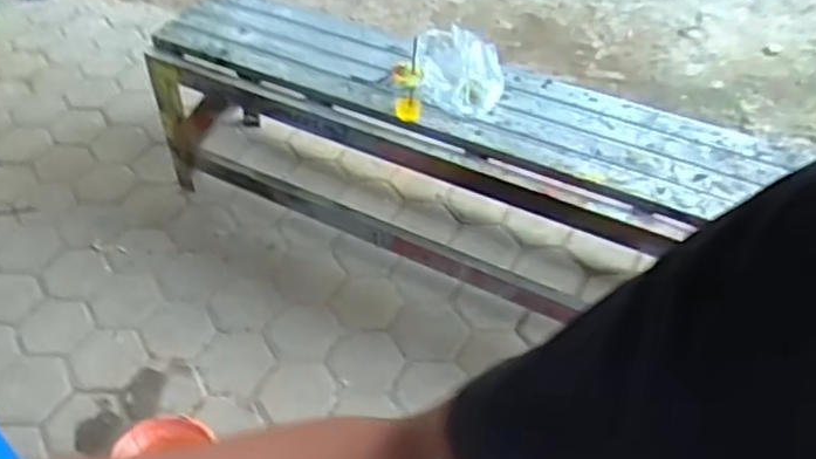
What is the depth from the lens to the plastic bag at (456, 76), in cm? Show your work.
Edges: (456, 25), (456, 115)
Real span across the line of sight: about 22.0 cm
Span in the image = 115 - 25 = 90 px
Focal length: about 720 px
Depth = focal length * real span / span in the image = 720 * 22.0 / 90 = 176.0 cm
